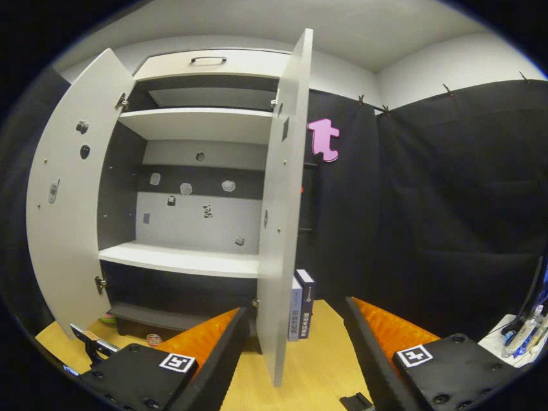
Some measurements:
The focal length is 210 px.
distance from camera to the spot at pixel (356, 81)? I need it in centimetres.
153.2 cm
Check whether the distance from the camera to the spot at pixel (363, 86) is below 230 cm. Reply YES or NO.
YES
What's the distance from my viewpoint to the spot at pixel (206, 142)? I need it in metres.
0.716 m
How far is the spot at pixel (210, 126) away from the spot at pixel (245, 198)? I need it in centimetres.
31.8 cm
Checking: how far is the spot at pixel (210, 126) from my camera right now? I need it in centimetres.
56.6 cm
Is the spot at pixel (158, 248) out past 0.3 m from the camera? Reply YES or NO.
YES
